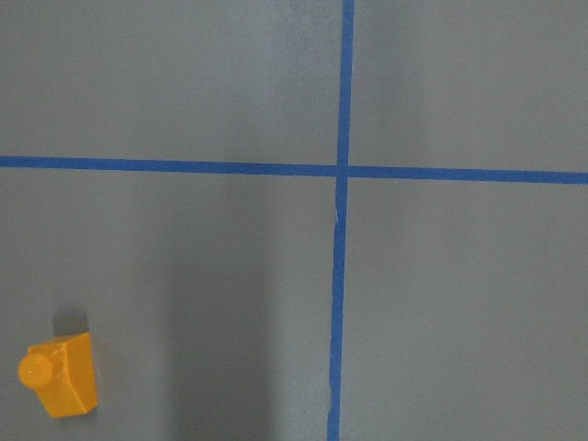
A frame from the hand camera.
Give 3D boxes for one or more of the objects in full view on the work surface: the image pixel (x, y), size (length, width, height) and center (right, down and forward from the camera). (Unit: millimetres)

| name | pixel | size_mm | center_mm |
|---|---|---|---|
| orange plastic block | [60, 369] | [64, 34, 50] | [-187, 127, 345] |

